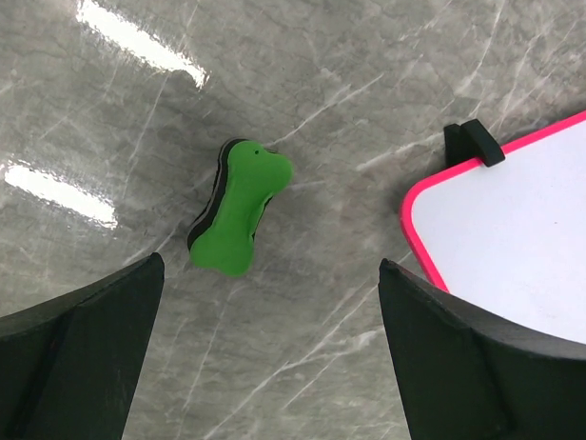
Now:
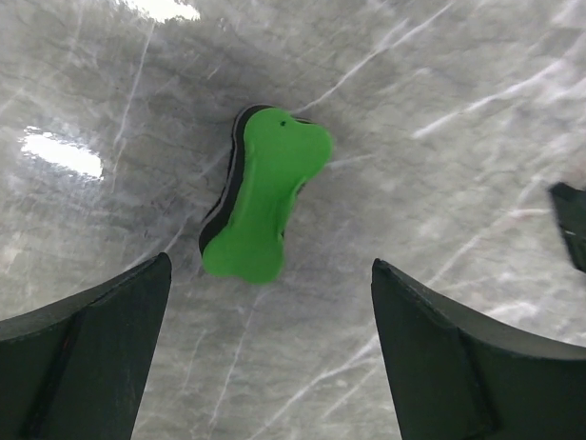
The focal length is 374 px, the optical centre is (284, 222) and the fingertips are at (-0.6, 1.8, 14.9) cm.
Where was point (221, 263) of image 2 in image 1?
[204, 257]
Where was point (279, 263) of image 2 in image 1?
[250, 260]
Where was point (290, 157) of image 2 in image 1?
[261, 176]
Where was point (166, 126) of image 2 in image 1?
[169, 150]
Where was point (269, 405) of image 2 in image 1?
[236, 393]
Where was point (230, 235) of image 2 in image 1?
[212, 235]
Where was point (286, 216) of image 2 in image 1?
[257, 222]
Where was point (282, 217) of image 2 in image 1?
[253, 223]
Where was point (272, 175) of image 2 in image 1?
[247, 190]
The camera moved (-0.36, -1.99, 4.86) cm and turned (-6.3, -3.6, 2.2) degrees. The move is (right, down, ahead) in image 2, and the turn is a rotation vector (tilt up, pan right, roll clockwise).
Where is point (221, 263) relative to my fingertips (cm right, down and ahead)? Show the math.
In image 1: (204, 257)
Lens distortion: small
Corrected for the turn = (204, 257) rotated by (6.3, 3.6, -2.2) degrees = (229, 218)
Disparity in y = 218 - 263 = -45 px
Pixels from centre = 218 - 222 = -4 px
Depth = (focal length * move down - pixels from centre * move ahead) / disparity = (374 * (-1.99) - (-4) * 4.86) / (-45) = (-744.26 - (-19.44)) / (-45) = -724.82 / (-45) = 16.1 cm
Right of the camera = (x - centre x) * depth / focal length = (221 - 284) * 16.1 / 374 = -2.7 cm
Down from the camera = (y - centre y) * depth / focal length = (263 - 222) * 16.1 / 374 = 1.8 cm
From the fingertips = (right, down, depth) - fingertips = (-2.7, 1.8, 16.1) - (-0.6, 1.8, 14.9) = (-2.1, 0.0, 1.2) cm
Between the fingers? maybe
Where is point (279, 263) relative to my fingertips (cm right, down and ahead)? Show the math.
In image 1: (250, 260)
Lens distortion: small
Corrected for the turn = (250, 260) rotated by (6.3, 3.6, -2.2) degrees = (274, 219)
Disparity in y = 219 - 263 = -44 px
Pixels from centre = 219 - 222 = -3 px
Depth = (focal length * move down - pixels from centre * move ahead) / disparity = (374 * (-1.99) - (-3) * 4.86) / (-44) = (-744.26 - (-14.58)) / (-44) = -729.68 / (-44) = 16.6 cm
Right of the camera = (x - centre x) * depth / focal length = (279 - 284) * 16.6 / 374 = -0.2 cm
Down from the camera = (y - centre y) * depth / focal length = (263 - 222) * 16.6 / 374 = 1.8 cm
From the fingertips = (right, down, depth) - fingertips = (-0.2, 1.8, 16.6) - (-0.6, 1.8, 14.9) = (0.4, 0.0, 1.7) cm
Between the fingers? maybe
